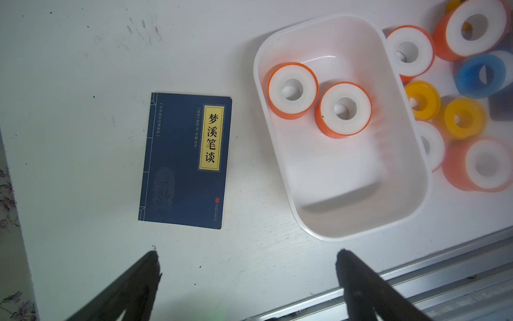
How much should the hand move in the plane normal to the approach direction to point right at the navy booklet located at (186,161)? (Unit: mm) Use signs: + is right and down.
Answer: [-101, 38]
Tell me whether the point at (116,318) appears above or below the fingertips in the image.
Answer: below
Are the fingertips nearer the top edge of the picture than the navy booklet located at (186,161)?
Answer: no
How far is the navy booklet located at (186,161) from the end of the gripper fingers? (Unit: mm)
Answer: 207
